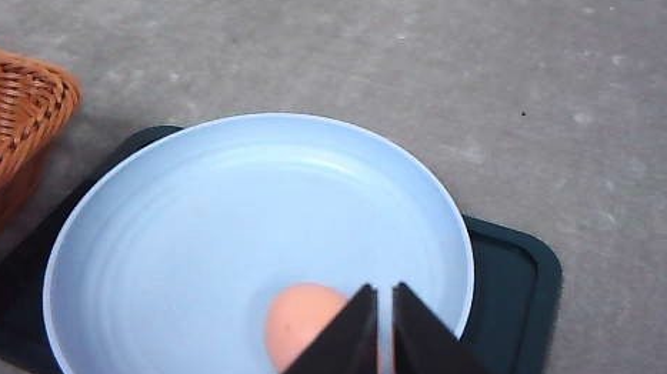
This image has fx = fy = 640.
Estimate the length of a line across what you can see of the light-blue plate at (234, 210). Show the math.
True size ≈ 19.7 cm
Opposite edges: (53, 347), (437, 181)
Size in pixels = √((437 − 53)² + (347 − 181)²) = 418 px
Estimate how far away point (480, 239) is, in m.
0.365
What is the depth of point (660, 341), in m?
0.326
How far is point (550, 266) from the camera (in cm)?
34.8
